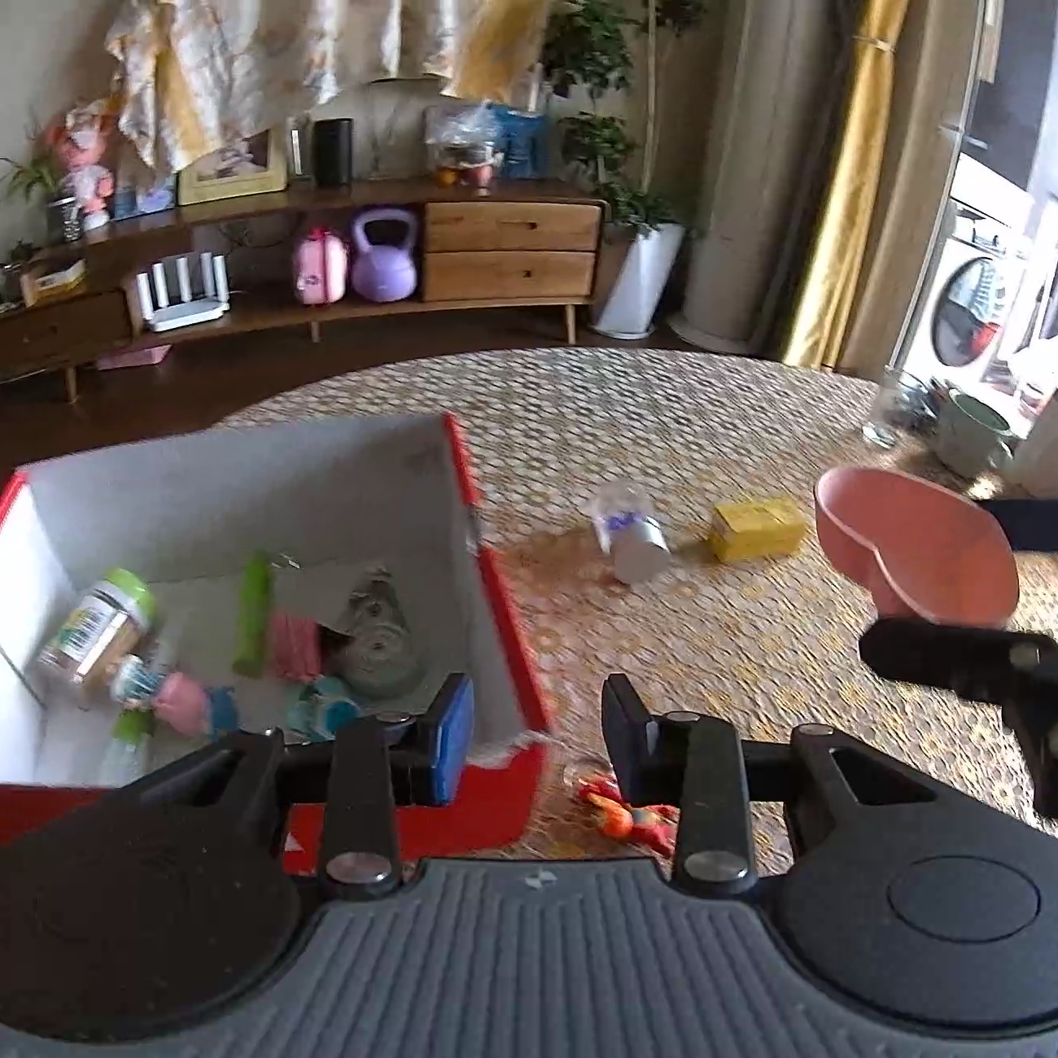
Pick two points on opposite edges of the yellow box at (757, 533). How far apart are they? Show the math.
Physical size ≈ 4.0 cm
Edge pixels: (754, 501), (760, 555)
Size in the image = √((760 - 754)² + (555 - 501)²) = 54 px
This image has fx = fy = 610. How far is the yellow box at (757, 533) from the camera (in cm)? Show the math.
Distance = focal length · physical size / size in the image = 610 · 4.0 / 54 = 45.2 cm
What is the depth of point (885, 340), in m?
1.692
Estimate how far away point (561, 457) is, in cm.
51.3
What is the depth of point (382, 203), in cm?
140.7
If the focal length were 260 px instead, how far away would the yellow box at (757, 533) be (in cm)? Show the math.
Distance = focal length · physical size / size in the image = 260 · 4.0 / 54 = 19.3 cm
